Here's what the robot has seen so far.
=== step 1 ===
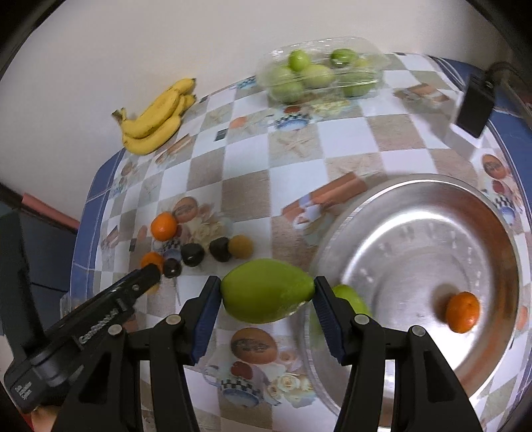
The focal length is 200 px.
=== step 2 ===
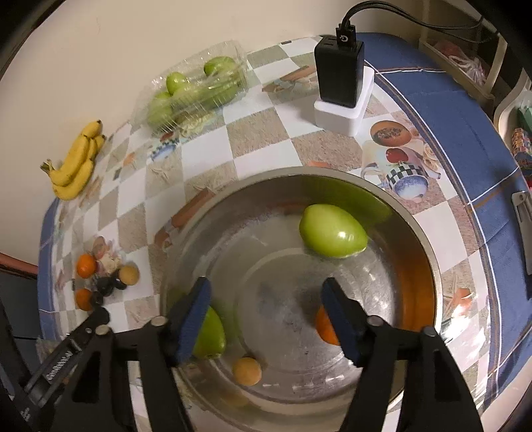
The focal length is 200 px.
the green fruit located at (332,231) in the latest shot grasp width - 4.0 centimeters
